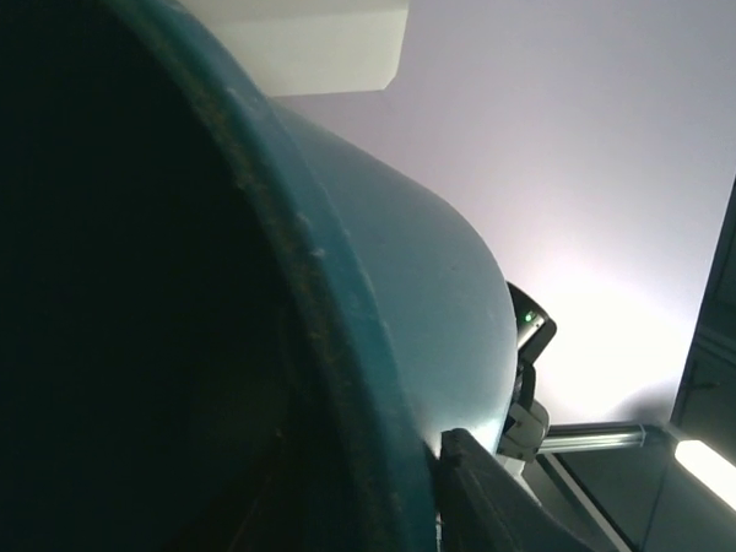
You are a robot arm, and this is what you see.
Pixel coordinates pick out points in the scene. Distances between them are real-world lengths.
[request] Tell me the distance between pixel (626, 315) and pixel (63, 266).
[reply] approximately 970 millimetres
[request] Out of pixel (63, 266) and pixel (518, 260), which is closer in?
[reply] pixel (63, 266)
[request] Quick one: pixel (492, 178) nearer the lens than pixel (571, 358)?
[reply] yes
